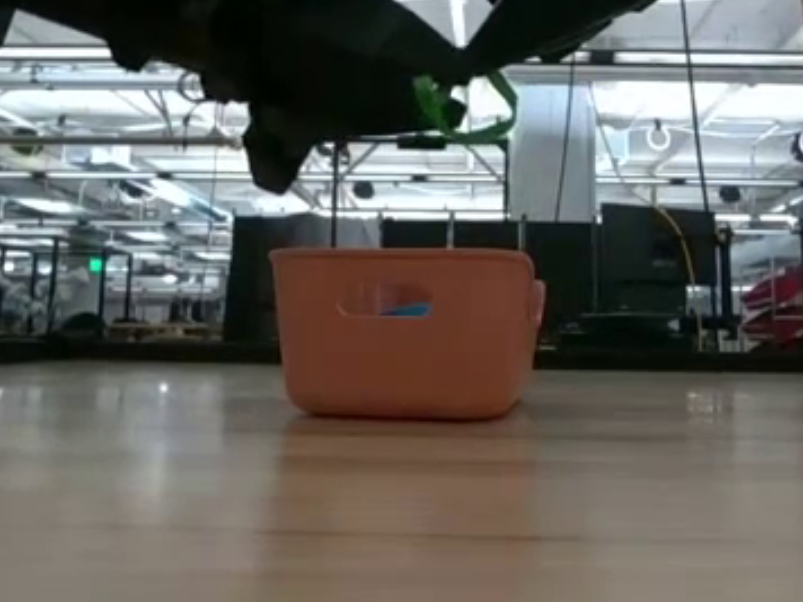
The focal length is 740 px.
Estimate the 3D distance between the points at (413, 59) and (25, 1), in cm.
16.1
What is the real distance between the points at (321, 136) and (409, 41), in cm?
6.3
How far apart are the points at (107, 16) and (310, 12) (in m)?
0.09
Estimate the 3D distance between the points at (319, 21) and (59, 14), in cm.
11.6
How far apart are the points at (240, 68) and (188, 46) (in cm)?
2.8
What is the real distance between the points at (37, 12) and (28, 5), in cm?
0.4
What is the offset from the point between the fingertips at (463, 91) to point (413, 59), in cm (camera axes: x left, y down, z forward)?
1.8, -0.7, -2.4
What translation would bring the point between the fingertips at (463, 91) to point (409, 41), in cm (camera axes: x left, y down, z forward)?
2.0, -1.4, -2.2
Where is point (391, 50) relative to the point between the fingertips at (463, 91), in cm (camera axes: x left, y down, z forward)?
2.6, -0.9, -2.6
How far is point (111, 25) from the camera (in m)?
0.29
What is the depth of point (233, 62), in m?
0.31
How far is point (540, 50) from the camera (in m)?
0.32
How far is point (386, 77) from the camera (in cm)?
31.7
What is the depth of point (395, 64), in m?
0.27
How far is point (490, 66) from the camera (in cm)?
30.1
